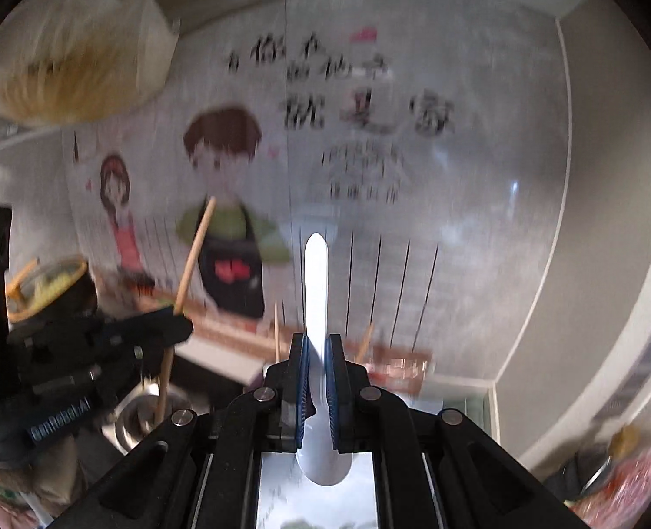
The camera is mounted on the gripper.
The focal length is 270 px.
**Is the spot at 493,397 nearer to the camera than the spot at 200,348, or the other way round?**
spot at 493,397

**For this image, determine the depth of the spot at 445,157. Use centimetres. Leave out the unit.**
29.6

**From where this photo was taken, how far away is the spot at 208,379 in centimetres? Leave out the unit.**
49.5

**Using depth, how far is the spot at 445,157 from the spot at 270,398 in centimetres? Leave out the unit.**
33.0

